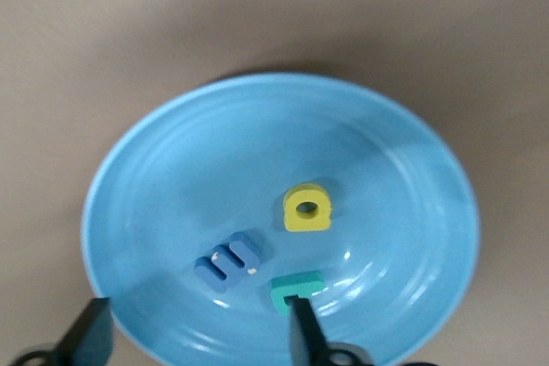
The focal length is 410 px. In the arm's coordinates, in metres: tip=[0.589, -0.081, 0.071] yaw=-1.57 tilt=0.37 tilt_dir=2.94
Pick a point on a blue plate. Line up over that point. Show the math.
Blue plate: at (203, 171)
Going straight down, the gripper lands at: (217, 218)
Offset right in the picture ≈ -0.006 m
Offset up in the picture ≈ 0.028 m
Picture right, in the arm's axes = (cos(yaw), sin(yaw)) = (cos(-1.57), sin(-1.57)) = (0.001, -1.000)
Picture up, in the arm's axes = (-sin(yaw), cos(yaw)) = (1.000, 0.001)
Move = offset right × picture right + offset up × picture up = -0.006 × (0.001, -1.000) + 0.028 × (1.000, 0.001) = (0.028, 0.006) m
Target = tip + move = (0.589, -0.081) + (0.028, 0.006) = (0.617, -0.075) m
Length of the move = √(0.028² + 0.006²) = 0.029 m
Already lined up (within 0.02 m)? 0.029 ≥ 0.02, so no
